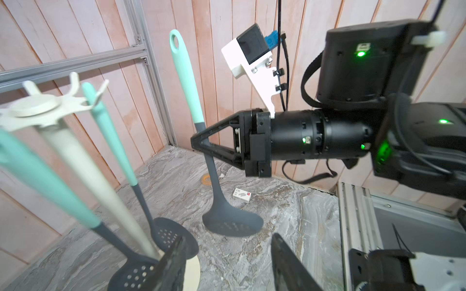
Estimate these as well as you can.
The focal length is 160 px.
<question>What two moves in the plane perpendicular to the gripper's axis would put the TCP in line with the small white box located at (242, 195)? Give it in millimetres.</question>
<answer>Right by 44 mm, down by 276 mm</answer>
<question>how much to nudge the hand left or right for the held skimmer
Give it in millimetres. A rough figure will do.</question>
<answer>Left by 48 mm</answer>
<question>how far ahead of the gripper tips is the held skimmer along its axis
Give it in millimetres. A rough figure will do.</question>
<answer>138 mm</answer>
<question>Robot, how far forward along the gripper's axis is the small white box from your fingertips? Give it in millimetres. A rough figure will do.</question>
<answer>343 mm</answer>
